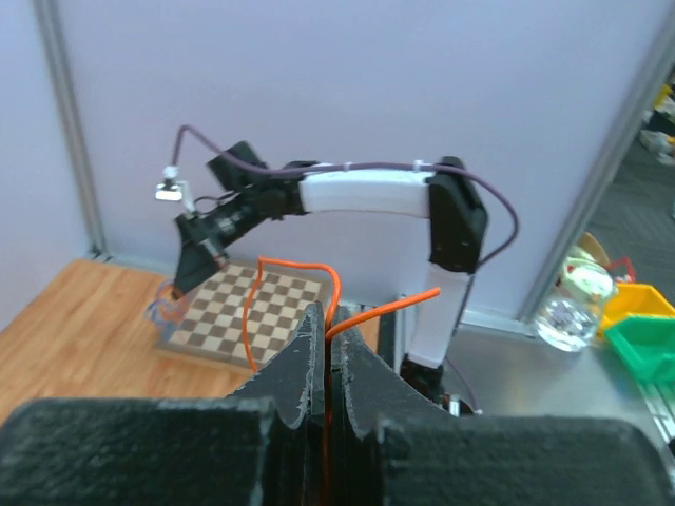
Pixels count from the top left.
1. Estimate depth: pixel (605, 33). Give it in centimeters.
About 72.2 centimeters
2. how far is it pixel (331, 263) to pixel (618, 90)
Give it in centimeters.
About 63.6 centimeters
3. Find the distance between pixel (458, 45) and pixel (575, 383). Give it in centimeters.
About 68.8 centimeters
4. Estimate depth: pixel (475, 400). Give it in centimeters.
About 85.6 centimeters
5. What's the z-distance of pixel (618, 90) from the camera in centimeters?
About 76.7 centimeters
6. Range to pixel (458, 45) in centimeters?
About 75.7 centimeters
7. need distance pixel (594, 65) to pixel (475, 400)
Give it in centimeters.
About 61.6 centimeters
